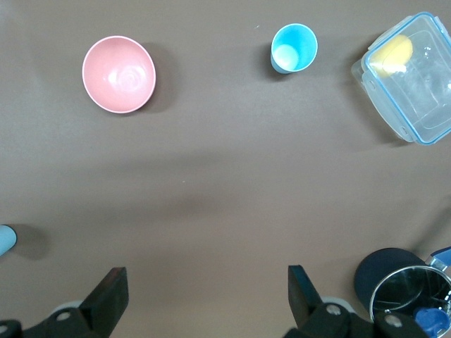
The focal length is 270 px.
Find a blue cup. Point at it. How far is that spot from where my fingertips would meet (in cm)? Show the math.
Where the fingertips would meet: pixel (209, 269), depth ≈ 16.4 cm
Blue cup: pixel (294, 42), depth ≈ 50.4 cm
Forward = object depth - fingertip depth = 50.4 - 16.4 = 34.0 cm
Right of the fingertips ≈ 13.7 cm
Down from the fingertips ≈ -29.7 cm
Distance = √(forward² + right² + down²) = √(34.0² + 13.7² + (-29.7)²) = 47.2 cm
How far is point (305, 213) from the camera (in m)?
0.58
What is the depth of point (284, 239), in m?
0.59
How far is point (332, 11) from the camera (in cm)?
51.0
